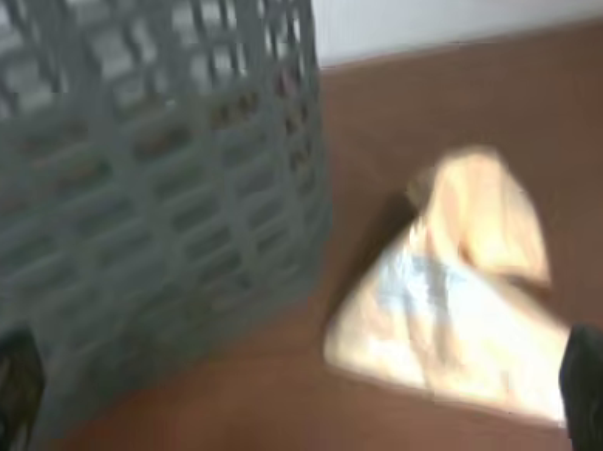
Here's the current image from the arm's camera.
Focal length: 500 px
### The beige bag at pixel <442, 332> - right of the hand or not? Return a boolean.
True

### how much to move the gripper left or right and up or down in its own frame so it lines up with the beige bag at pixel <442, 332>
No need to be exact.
Move 7 centimetres right and 12 centimetres down.

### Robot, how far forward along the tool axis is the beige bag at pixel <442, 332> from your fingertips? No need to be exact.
13 centimetres along the approach axis.

